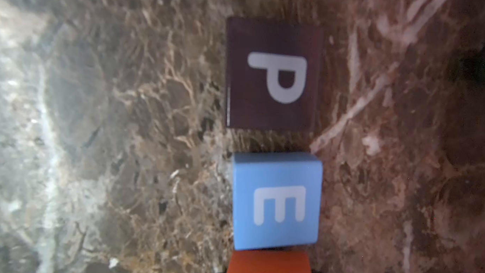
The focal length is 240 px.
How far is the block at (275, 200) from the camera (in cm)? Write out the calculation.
Actual size ~ 3.0 cm
Opposite edges: (233, 201), (320, 200)
Size in pixels = sqrt((320 - 233)**2 + (201 - 200)**2) = 87 px
Depth = focal length * actual size / size in pixels = 240 * 3.0 / 87 = 8.3 cm
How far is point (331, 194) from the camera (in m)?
0.100
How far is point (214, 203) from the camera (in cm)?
9.3
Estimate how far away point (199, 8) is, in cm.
7.9
